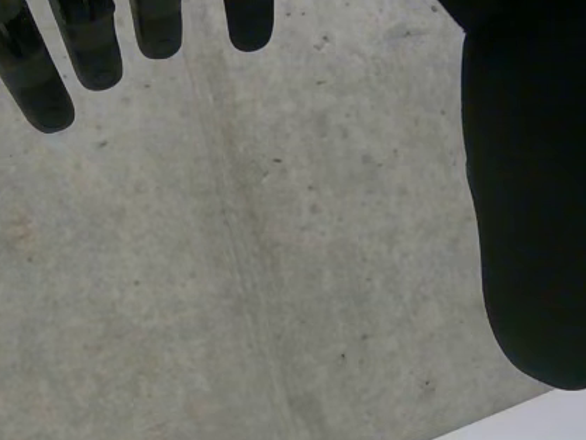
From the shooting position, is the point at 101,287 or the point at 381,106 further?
the point at 381,106

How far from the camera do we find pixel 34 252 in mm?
620

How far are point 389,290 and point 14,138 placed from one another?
0.51 m

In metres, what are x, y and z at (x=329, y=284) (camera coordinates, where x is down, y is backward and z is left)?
(0.087, -0.735, -0.048)

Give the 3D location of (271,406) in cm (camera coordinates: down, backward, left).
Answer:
(24.0, -69.2, 2.7)

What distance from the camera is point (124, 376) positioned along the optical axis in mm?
637

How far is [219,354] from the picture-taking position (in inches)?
26.67

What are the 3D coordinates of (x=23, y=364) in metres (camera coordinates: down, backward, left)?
(0.165, -0.603, 0.307)

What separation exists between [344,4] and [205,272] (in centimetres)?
41.4

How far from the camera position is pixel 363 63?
2.566 feet

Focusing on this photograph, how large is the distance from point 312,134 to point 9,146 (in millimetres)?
373

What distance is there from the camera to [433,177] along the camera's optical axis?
80.2 centimetres

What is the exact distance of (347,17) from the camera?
0.78 meters

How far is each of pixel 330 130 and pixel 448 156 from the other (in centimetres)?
18.6

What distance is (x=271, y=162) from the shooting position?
72.5 cm

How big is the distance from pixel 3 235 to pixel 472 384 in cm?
65.5

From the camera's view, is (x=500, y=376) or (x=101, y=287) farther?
(x=500, y=376)

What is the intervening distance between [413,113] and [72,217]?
1.582 feet

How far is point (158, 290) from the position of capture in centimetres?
66.1

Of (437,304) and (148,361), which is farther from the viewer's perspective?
(437,304)

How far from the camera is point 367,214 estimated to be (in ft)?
2.50
